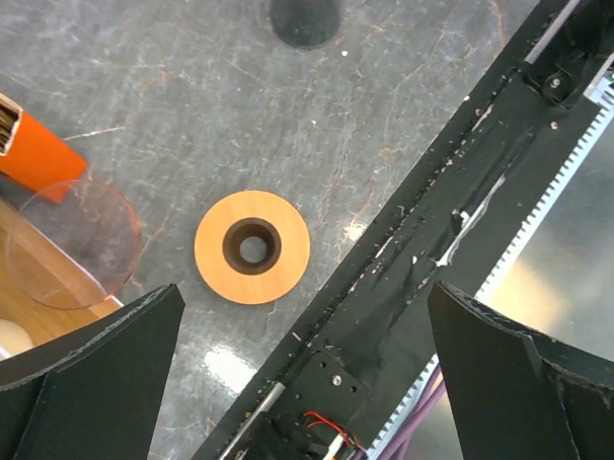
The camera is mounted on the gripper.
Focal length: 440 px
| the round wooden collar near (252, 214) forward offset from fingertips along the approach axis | 237 mm |
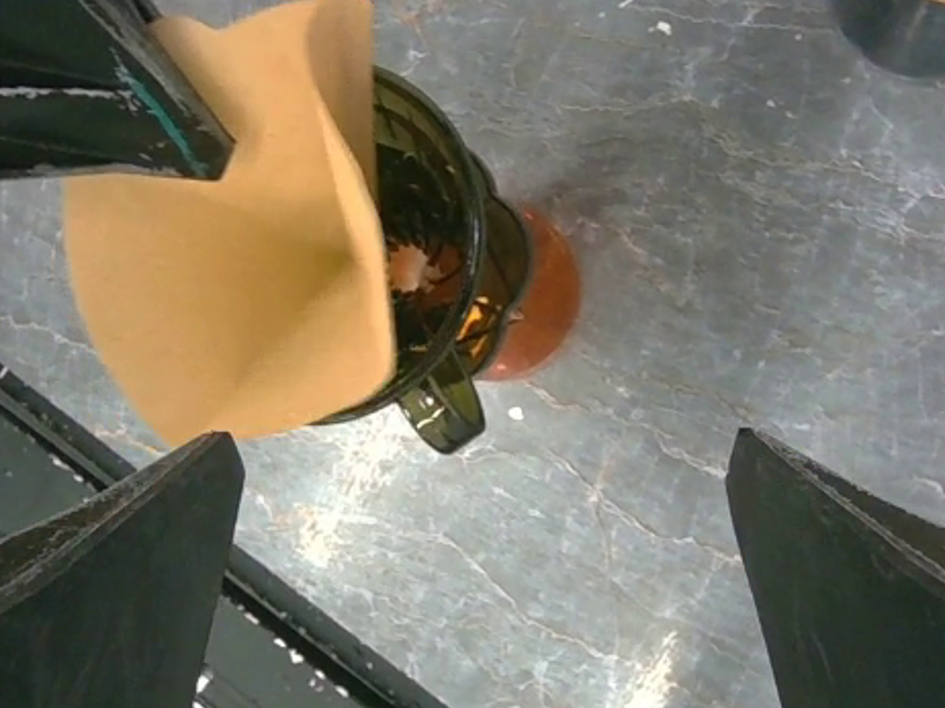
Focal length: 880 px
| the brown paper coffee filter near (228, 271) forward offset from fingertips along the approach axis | 86 mm |
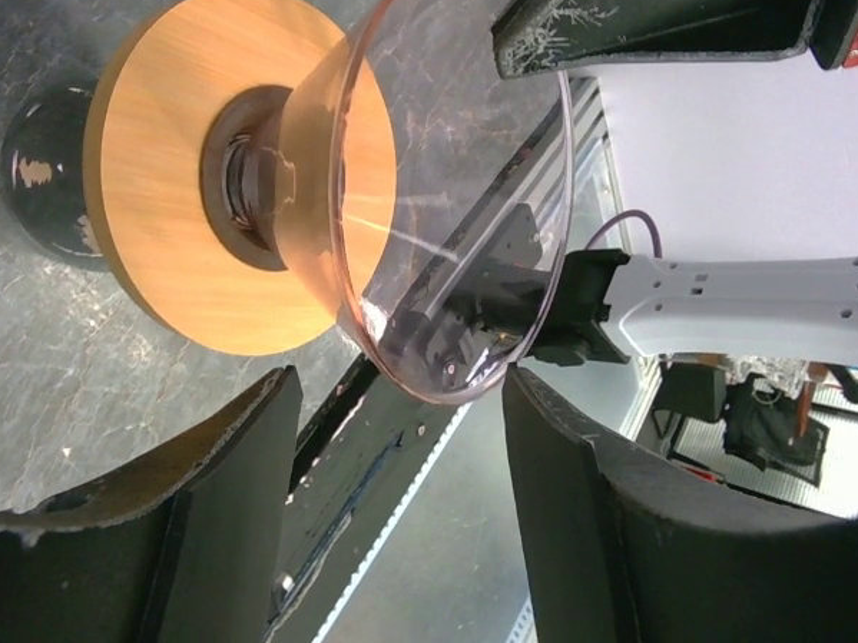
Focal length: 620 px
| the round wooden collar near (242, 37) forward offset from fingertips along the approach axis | 101 mm |
